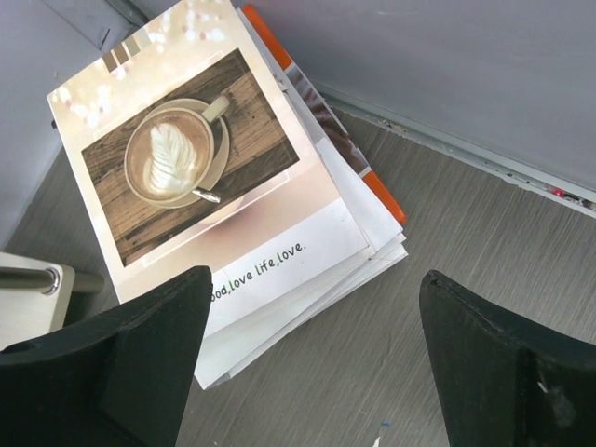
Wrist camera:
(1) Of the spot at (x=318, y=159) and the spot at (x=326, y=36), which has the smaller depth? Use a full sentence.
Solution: Of the spot at (x=318, y=159) and the spot at (x=326, y=36), nearest the camera position is the spot at (x=318, y=159).
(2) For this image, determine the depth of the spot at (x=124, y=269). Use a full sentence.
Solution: The spot at (x=124, y=269) sits 26.2 cm from the camera.
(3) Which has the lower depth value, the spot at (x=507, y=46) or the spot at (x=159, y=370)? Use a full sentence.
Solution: From the camera's viewpoint, the closer of the spot at (x=507, y=46) and the spot at (x=159, y=370) is the spot at (x=159, y=370).
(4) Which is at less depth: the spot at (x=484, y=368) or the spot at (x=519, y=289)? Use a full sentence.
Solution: Of the spot at (x=484, y=368) and the spot at (x=519, y=289), the lower depth value goes to the spot at (x=484, y=368).
